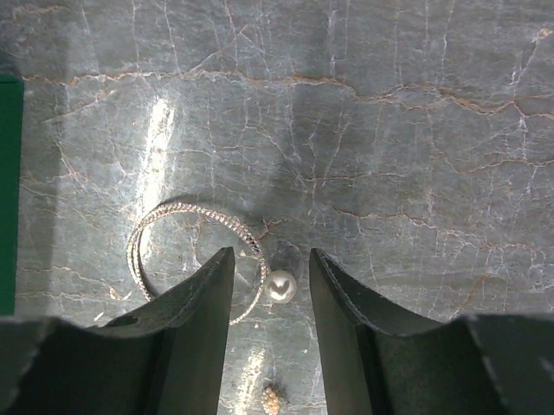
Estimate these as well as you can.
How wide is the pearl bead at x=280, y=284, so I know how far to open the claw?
Roughly 1.6 centimeters
